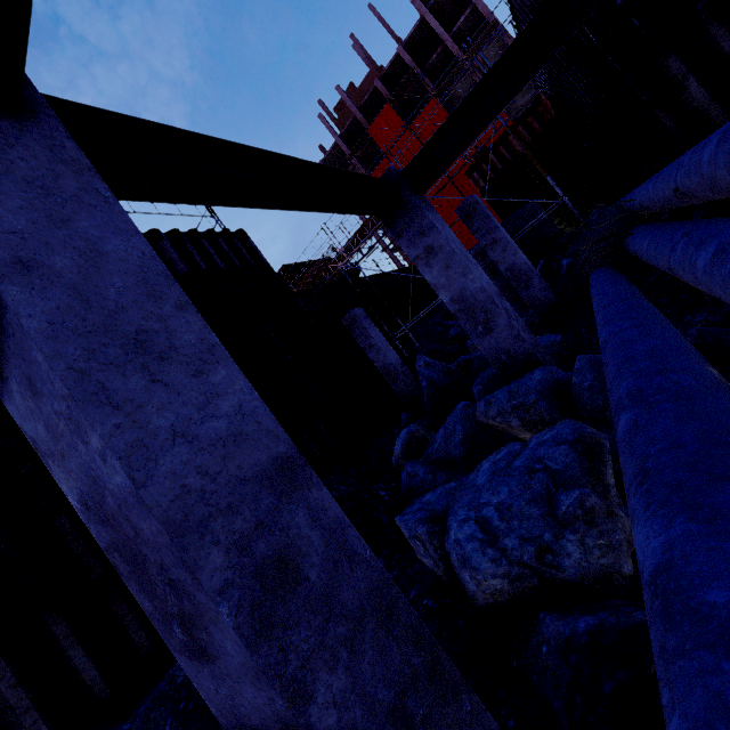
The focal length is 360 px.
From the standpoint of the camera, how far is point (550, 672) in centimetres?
203

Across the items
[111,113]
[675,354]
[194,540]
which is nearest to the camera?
[194,540]

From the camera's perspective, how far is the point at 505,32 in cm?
3678

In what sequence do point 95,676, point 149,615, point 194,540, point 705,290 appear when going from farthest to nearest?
1. point 95,676
2. point 705,290
3. point 149,615
4. point 194,540

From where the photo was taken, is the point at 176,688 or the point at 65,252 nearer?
the point at 65,252

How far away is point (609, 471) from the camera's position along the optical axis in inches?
107

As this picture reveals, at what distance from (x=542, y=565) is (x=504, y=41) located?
53995 millimetres

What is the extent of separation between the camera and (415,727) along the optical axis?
133cm

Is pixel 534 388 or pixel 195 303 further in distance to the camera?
pixel 195 303

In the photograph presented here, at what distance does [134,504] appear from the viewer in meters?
1.19

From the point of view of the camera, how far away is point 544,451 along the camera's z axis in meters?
2.84

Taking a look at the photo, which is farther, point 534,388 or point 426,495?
point 534,388

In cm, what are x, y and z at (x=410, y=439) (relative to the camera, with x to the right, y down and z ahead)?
(76, 126, 613)

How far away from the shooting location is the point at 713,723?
82 cm

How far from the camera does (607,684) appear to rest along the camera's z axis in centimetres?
174

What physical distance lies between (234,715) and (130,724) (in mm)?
3565

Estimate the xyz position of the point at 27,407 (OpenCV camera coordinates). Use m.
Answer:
(-1.29, 0.16, 1.40)

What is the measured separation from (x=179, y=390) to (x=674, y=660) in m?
1.77

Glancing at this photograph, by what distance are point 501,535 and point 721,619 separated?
1.75 m

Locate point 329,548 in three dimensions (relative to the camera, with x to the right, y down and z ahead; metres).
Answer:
(-0.15, 0.74, 1.48)

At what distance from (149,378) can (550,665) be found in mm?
2557

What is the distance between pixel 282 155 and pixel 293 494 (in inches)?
127

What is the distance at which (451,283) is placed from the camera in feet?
17.9
